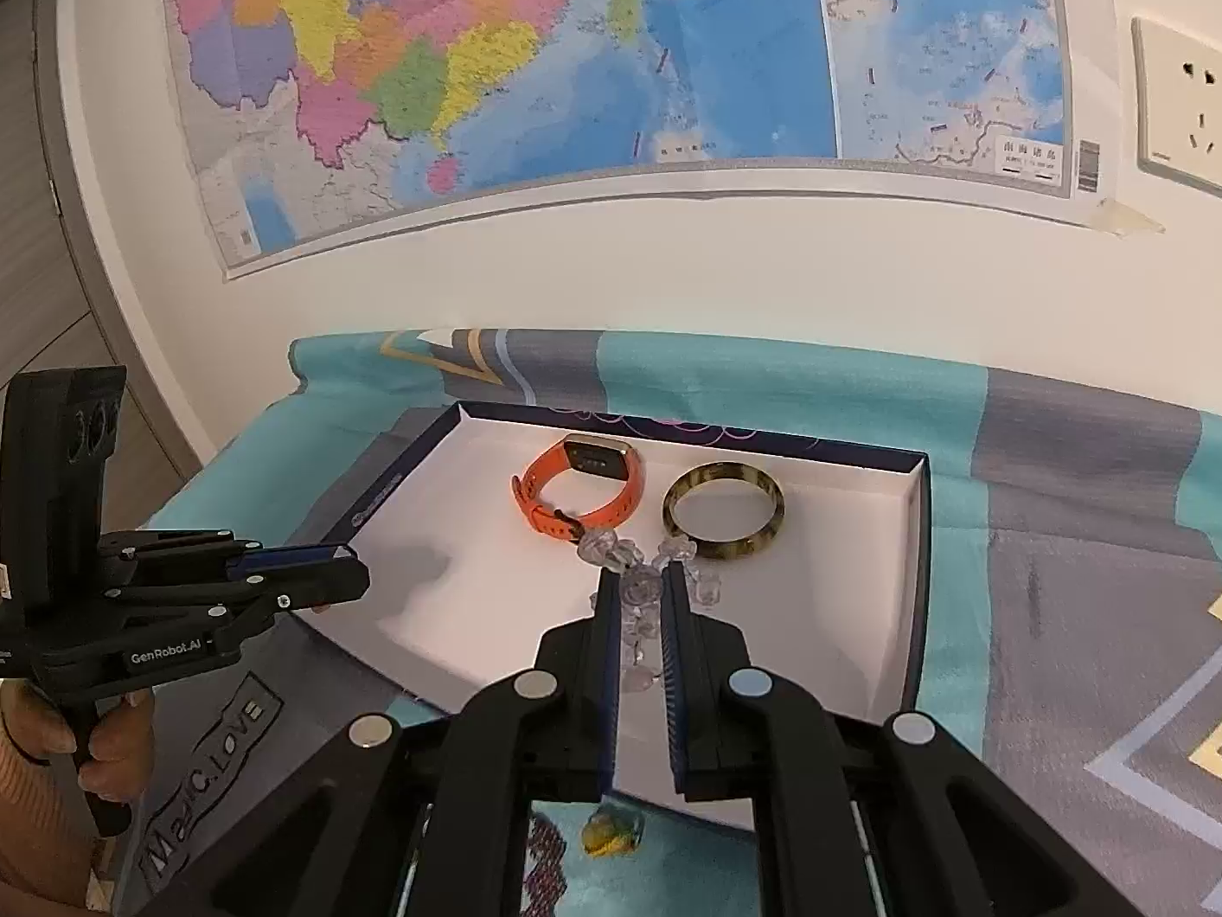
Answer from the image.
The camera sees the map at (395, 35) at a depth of 27.1 cm.
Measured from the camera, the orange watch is 30.4 cm away.
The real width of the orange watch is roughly 6.8 cm.
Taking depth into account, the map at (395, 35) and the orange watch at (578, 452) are 34.3 cm apart.
